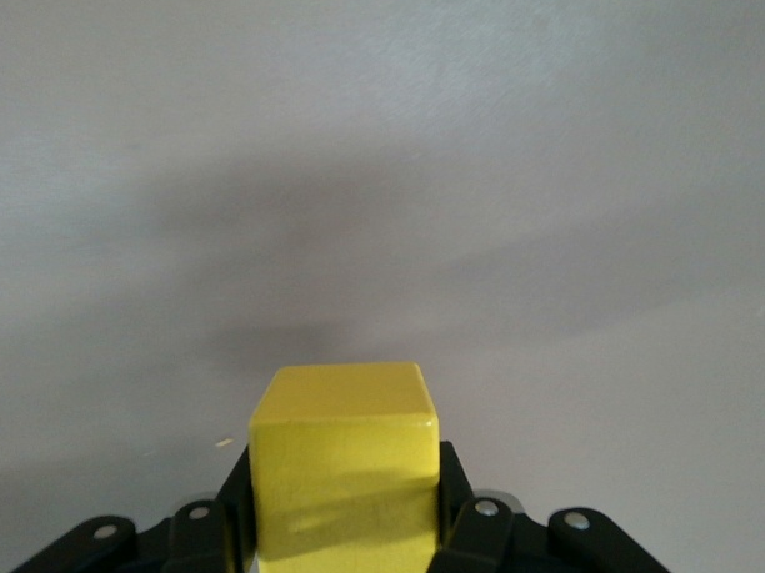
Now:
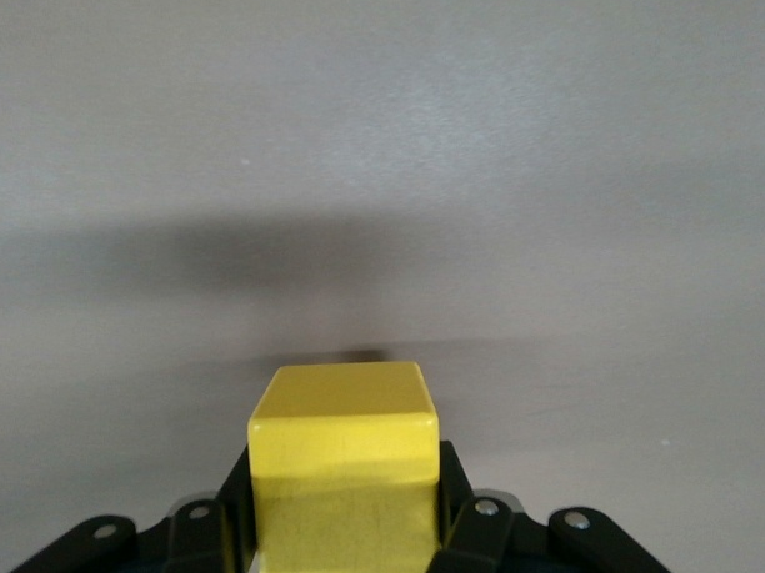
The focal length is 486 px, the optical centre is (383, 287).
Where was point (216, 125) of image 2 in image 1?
[391, 133]
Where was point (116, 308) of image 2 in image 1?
[336, 281]
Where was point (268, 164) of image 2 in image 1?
[433, 154]
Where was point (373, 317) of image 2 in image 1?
[523, 254]
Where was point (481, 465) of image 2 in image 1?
[616, 350]
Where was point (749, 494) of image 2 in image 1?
out of view
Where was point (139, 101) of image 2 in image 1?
[333, 127]
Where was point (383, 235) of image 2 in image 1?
[524, 191]
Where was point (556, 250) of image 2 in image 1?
[660, 177]
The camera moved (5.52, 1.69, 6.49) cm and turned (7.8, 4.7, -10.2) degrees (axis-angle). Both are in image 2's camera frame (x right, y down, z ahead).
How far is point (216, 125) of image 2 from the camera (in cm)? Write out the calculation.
In image 1: (391, 133)
Lens distortion: small
Corrected for the turn = (391, 133) rotated by (-7.8, -4.7, 10.2) degrees = (372, 203)
Disparity in x = 372 − 216 = 156 px
Pixels from centre = 372 − 383 = -11 px
Depth = (focal length × move right − pixels from centre × move ahead) ÷ disparity = (486 × 5.52 − (-11) × 6.49) ÷ 156 = (2682.72 − (-71.39)) ÷ 156 = 2754.11 ÷ 156 = 17.7 cm
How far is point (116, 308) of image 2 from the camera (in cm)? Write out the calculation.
In image 1: (336, 281)
Lens distortion: small
Corrected for the turn = (336, 281) rotated by (-7.8, -4.7, 10.2) degrees = (291, 335)
Disparity in x = 291 − 116 = 175 px
Pixels from centre = 291 − 383 = -92 px
Depth = (focal length × move right − pixels from centre × move ahead) ÷ disparity = (486 × 5.52 − (-92) × 6.49) ÷ 175 = (2682.72 − (-597.08)) ÷ 175 = 3279.8 ÷ 175 = 18.7 cm
